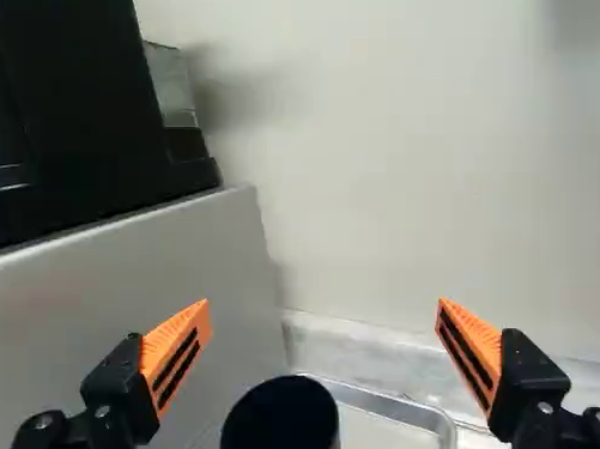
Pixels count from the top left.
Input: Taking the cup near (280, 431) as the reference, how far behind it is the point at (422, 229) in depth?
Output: About 8.8 cm further away.
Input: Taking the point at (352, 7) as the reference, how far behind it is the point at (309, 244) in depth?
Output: About 11.5 cm further away.
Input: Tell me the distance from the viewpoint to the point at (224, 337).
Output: I'd estimate 31.5 cm.
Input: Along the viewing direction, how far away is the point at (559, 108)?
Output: About 24.9 cm.
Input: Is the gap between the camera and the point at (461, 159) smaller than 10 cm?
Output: nope
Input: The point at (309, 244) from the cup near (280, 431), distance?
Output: roughly 23.9 cm
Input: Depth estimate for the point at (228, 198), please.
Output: Roughly 31.6 cm.
